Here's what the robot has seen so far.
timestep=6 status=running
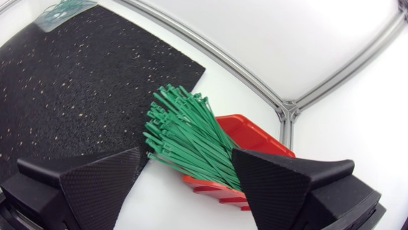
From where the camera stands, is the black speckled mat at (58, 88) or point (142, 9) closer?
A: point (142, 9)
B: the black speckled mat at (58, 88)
B
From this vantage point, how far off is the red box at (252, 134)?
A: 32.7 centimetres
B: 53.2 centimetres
A
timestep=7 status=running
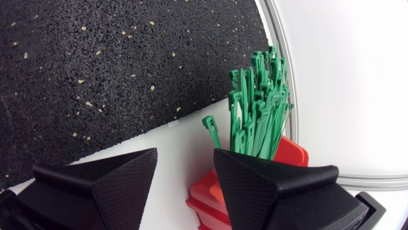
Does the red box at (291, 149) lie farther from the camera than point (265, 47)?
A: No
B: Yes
A
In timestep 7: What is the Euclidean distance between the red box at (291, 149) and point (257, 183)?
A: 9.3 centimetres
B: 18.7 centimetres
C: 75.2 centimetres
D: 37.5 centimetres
B
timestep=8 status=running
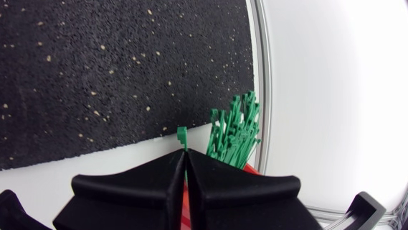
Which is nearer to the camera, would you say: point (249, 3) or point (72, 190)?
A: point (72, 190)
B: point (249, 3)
A
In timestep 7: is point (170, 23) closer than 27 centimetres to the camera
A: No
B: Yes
B
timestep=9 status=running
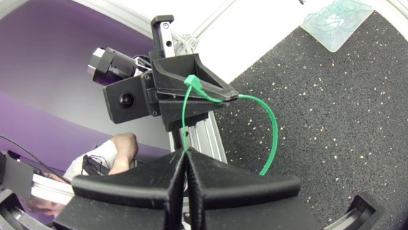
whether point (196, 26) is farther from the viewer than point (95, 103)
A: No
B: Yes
A
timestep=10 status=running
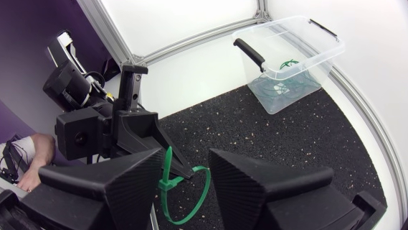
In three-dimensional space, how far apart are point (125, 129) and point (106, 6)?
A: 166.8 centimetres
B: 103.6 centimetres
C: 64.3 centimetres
C
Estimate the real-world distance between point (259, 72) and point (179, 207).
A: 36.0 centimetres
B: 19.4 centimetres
A
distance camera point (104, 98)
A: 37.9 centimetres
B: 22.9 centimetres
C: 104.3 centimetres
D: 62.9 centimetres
B
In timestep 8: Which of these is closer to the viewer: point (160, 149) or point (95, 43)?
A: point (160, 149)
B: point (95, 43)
B
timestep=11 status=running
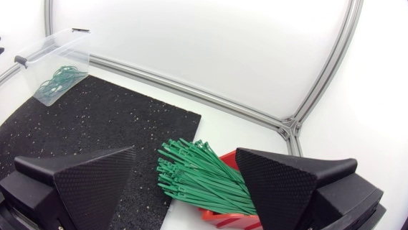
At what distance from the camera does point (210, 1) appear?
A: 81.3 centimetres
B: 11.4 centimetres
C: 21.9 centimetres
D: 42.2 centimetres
D
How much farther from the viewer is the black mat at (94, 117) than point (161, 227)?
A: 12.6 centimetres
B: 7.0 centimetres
A
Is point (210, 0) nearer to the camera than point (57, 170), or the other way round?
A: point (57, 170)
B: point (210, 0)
A
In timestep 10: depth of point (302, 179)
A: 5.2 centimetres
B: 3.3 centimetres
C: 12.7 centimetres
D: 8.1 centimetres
A
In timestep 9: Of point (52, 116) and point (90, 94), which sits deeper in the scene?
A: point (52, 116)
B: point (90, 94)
B
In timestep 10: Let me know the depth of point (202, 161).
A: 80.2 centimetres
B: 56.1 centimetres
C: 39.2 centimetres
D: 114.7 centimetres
C
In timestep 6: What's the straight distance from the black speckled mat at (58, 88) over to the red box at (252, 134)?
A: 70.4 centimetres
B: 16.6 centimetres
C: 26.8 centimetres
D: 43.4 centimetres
D
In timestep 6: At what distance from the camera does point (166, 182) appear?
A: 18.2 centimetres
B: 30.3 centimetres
B
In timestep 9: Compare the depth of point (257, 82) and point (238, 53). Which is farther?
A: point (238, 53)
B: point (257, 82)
A
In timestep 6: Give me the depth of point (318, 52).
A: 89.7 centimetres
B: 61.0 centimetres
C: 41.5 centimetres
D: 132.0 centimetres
C
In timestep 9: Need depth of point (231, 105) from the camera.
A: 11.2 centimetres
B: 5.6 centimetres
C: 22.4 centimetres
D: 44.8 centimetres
D
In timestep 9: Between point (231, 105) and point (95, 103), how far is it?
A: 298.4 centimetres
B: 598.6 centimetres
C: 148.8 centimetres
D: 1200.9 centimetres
C
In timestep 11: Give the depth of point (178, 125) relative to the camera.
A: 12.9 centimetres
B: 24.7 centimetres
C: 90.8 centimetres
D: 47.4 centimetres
D
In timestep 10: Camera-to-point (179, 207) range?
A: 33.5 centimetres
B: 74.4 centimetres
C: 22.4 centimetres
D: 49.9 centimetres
A
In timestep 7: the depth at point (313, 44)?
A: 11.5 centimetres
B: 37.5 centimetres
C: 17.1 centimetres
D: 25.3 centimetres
B
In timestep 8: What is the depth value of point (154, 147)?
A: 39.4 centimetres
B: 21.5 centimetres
B
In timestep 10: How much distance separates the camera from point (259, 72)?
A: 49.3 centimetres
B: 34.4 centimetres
B
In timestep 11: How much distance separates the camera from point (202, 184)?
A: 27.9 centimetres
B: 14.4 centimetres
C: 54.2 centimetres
A
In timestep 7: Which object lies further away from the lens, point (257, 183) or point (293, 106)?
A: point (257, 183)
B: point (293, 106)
B
